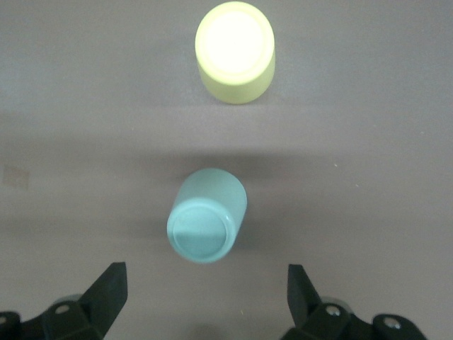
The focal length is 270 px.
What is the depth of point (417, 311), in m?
0.313
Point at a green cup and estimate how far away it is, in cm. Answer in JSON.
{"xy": [207, 224], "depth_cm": 21.8}
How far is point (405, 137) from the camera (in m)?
0.278
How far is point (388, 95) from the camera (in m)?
0.272
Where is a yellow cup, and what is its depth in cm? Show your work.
Location: (236, 50)
Endpoints: (195, 53), (274, 53)
Size in pixels = 274 - 195 = 79 px
Actual size ≈ 5.7 cm
Distance = focal length · actual size / size in pixels = 270 · 5.7 / 79 = 19.5 cm
